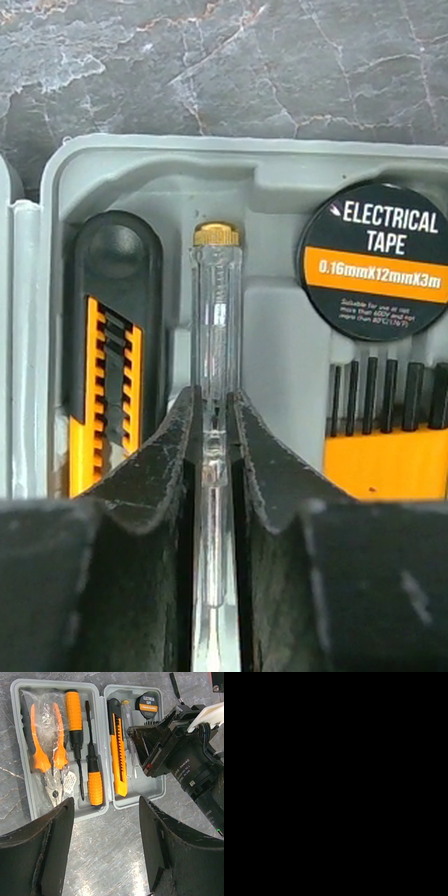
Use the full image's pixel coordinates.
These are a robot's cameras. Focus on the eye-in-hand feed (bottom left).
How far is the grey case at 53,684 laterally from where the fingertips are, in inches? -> left 2.8 inches
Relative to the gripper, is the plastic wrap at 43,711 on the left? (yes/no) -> yes
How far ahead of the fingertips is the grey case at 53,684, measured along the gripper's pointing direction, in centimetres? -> 17.8 centimetres
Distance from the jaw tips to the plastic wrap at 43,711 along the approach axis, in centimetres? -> 14.8 centimetres
